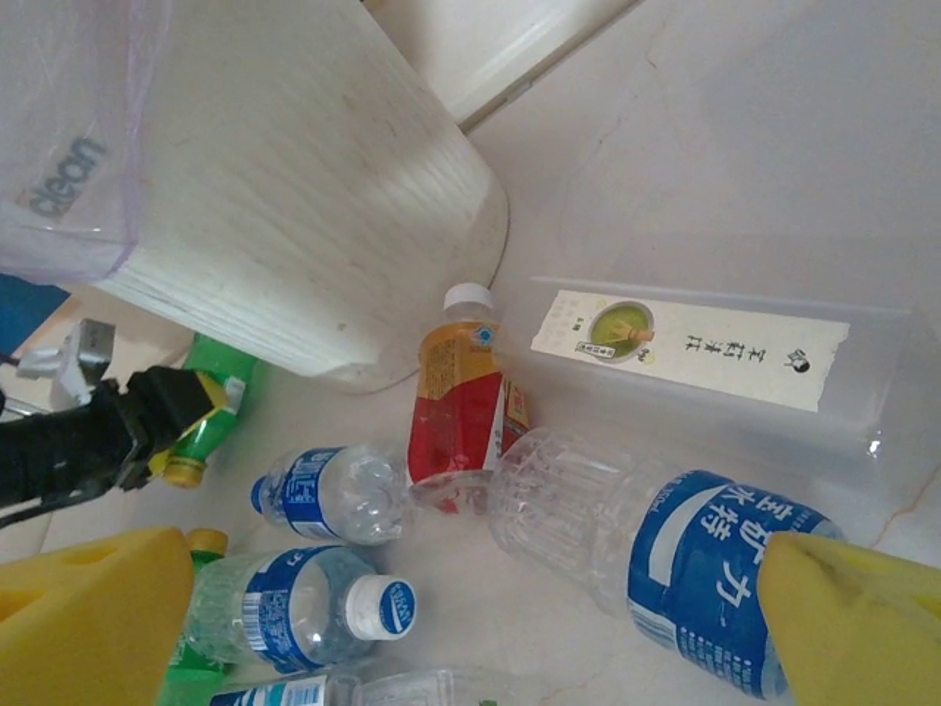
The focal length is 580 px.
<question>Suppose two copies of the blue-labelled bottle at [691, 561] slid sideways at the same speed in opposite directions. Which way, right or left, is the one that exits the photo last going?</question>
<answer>left</answer>
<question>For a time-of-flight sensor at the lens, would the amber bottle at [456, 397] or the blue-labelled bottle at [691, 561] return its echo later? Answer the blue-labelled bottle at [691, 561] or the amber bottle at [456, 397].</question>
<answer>the amber bottle</answer>
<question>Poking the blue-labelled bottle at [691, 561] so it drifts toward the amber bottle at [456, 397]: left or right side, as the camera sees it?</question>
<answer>right</answer>
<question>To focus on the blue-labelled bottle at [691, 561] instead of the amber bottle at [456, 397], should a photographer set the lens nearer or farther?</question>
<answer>nearer</answer>
